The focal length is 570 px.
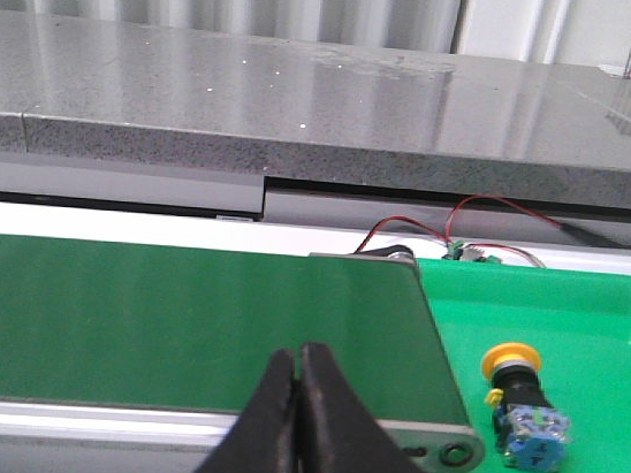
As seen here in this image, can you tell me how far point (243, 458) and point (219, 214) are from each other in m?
0.510

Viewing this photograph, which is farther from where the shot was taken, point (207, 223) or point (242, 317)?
point (207, 223)

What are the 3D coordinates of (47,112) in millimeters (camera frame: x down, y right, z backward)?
(-116, -249, -522)

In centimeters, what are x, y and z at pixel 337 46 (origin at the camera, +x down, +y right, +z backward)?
(-34.7, 4.1, -104.1)

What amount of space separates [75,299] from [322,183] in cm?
29.9

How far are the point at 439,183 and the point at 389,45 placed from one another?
636mm

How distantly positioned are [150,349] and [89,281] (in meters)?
0.074

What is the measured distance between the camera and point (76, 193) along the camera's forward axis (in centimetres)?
55.1

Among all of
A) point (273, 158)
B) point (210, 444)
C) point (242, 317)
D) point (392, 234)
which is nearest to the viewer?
point (210, 444)

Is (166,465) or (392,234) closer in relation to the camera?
(166,465)

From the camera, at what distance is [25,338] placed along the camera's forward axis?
0.944 ft

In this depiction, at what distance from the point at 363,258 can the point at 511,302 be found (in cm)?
15.7

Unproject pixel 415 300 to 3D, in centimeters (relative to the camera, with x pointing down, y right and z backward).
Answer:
(4.0, 6.2, -35.6)

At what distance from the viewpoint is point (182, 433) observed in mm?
258

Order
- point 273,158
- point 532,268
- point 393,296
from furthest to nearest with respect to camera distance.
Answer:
point 273,158
point 532,268
point 393,296

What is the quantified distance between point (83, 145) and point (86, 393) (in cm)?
32.2

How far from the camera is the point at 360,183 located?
0.545 meters

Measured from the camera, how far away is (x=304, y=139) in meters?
0.534

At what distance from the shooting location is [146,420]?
10.08 inches

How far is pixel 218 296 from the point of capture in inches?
13.34

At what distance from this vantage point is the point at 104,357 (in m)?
0.283

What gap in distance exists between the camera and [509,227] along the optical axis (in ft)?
1.927

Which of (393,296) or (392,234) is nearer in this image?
(393,296)
